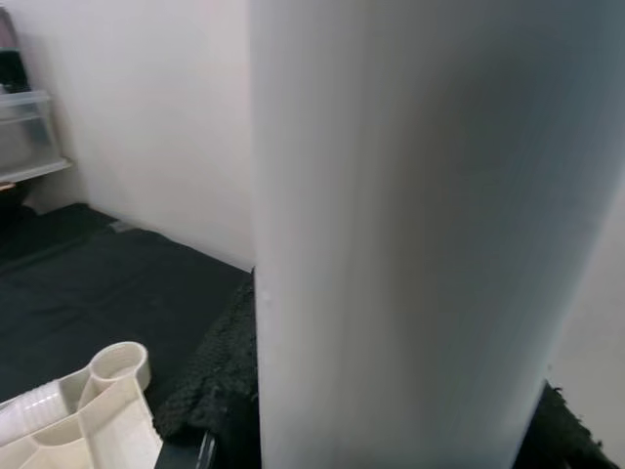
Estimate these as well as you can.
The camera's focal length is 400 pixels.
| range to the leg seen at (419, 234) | 49 millimeters |
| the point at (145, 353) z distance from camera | 440 millimeters |
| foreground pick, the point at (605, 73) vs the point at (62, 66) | The point at (605, 73) |
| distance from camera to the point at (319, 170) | 49 millimeters |
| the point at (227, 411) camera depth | 62 millimeters |
